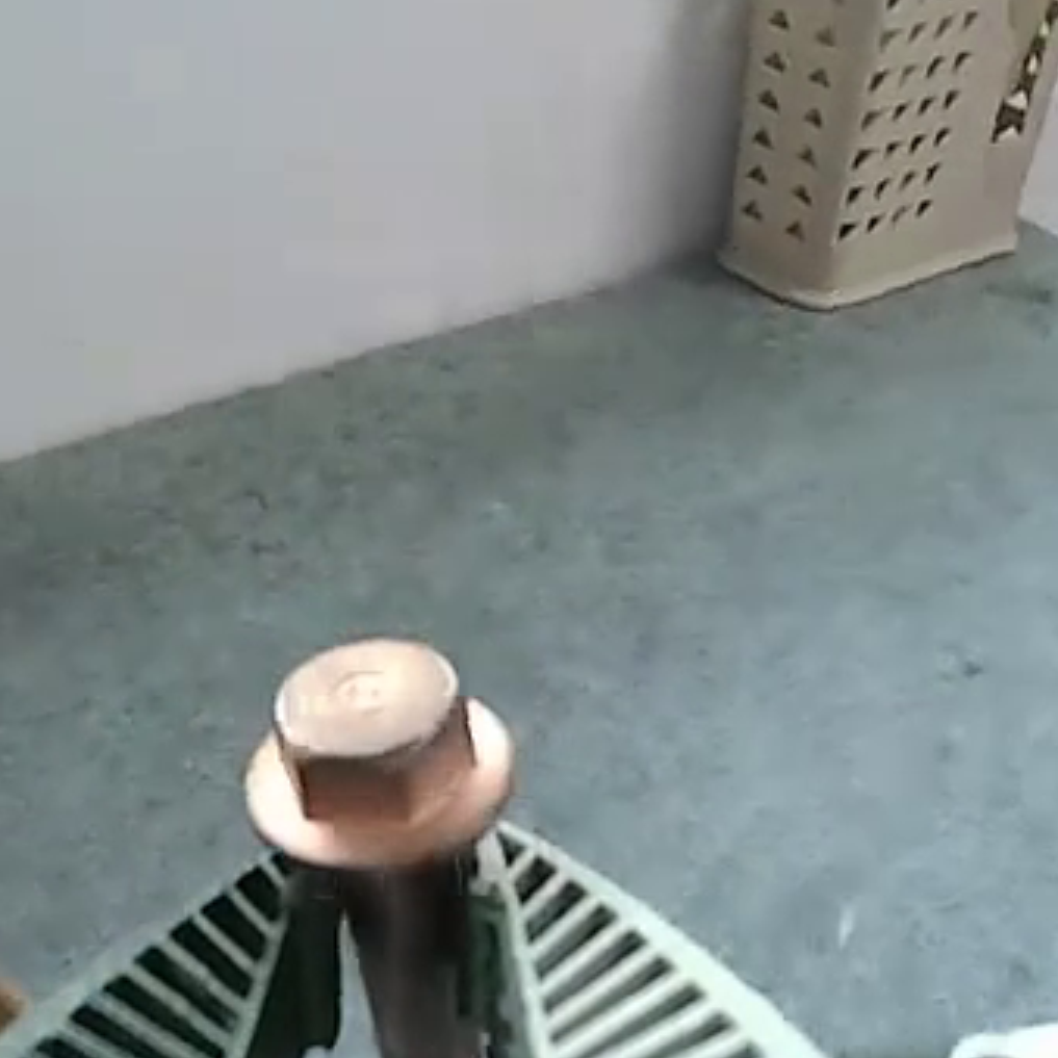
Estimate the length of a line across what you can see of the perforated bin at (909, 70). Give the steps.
Actual span ≈ 13.8 cm
Edges: (744, 76), (1047, 114)
Apparent span = √((1047 − 744)² + (114 − 76)²) = 305 px
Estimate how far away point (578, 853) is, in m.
0.35
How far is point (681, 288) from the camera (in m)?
0.62
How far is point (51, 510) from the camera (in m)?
0.46
